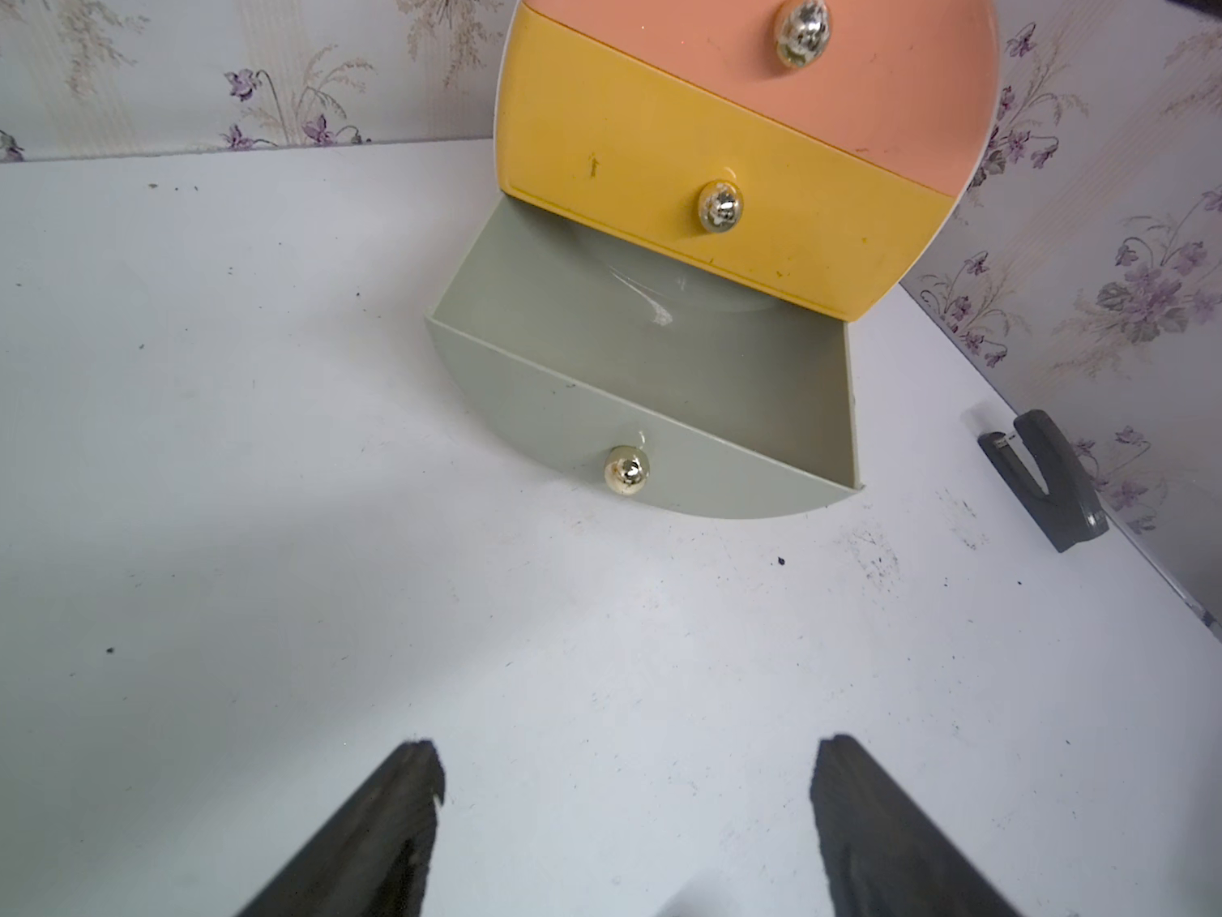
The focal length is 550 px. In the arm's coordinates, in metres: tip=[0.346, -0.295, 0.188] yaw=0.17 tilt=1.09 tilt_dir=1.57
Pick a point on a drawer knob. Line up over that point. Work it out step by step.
Drawer knob: at (626, 469)
Where the gripper would land: (502, 814)
Offset right in the picture ≈ 0.035 m
Offset up in the picture ≈ 0.132 m
Picture right, in the arm's axes = (cos(yaw), sin(yaw)) = (cos(0.17), sin(0.17)) = (0.986, 0.169)
Picture up, in the arm's axes = (-sin(yaw), cos(yaw)) = (-0.169, 0.986)
Move = offset right * picture right + offset up * picture up = 0.035 * (0.986, 0.169) + 0.132 * (-0.169, 0.986) = (0.012, 0.136) m
Goal = tip + move = (0.346, -0.295) + (0.012, 0.136) = (0.358, -0.159) m
Distance to move = sqrt(0.012^2 + 0.136^2) = 0.137 m
Lined up already (within 0.02 m)? 0.137 >= 0.02, so no
